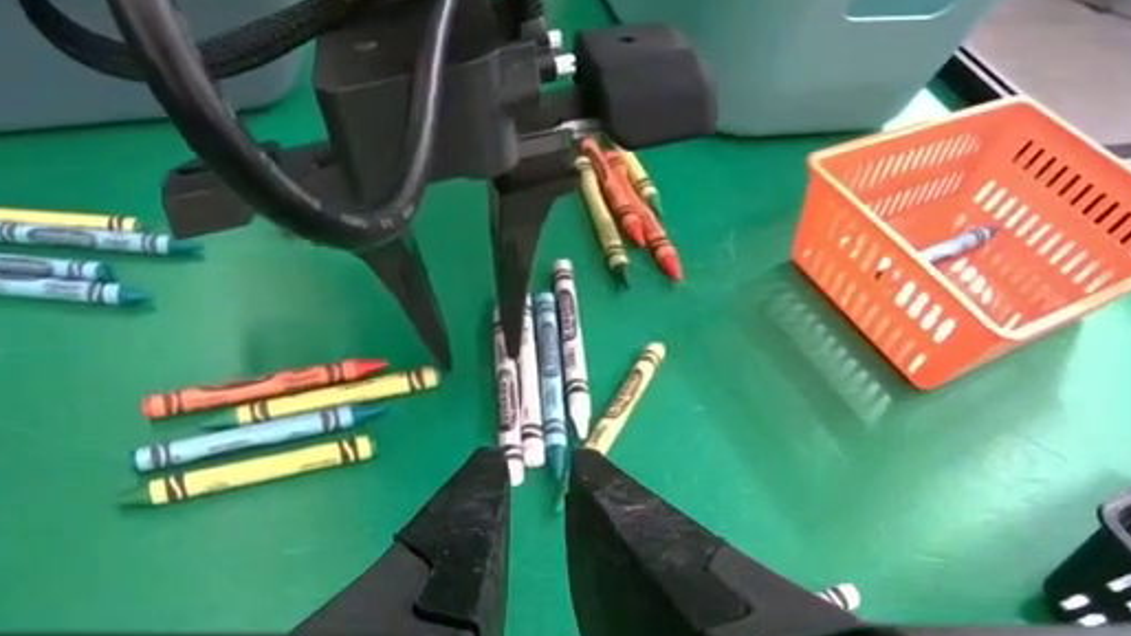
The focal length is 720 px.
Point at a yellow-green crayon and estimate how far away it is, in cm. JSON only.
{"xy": [185, 485], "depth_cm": 25.0}
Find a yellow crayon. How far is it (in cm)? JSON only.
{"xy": [610, 423], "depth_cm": 28.0}
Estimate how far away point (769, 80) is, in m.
0.375
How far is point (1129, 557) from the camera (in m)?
0.216
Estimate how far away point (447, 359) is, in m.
0.291
